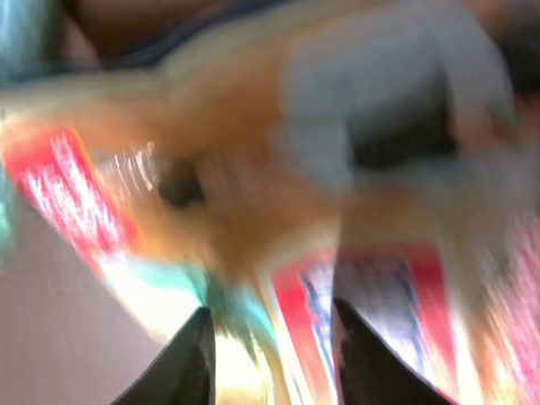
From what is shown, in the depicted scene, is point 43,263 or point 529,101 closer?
point 529,101

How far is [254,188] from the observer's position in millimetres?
100

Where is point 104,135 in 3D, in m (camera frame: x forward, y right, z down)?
(0.092, -0.043, -0.017)

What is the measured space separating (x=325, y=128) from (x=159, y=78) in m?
0.04

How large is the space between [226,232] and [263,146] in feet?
0.09

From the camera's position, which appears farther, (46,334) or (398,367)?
(46,334)

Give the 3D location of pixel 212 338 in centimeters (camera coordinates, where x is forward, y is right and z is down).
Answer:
(9.6, -1.5, 3.6)

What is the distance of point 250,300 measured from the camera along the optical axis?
0.355ft

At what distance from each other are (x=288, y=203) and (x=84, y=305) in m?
0.09

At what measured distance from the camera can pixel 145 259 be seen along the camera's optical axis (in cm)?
10.3

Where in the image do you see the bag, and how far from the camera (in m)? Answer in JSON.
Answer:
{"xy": [243, 191], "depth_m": 0.100}

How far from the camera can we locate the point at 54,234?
12.2cm

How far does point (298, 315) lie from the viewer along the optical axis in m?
0.11

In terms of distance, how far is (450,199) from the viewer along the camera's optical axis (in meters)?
0.10

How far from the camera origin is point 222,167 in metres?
0.10

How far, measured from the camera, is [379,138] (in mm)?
100

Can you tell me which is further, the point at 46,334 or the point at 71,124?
the point at 46,334

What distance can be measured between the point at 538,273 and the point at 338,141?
0.284 ft
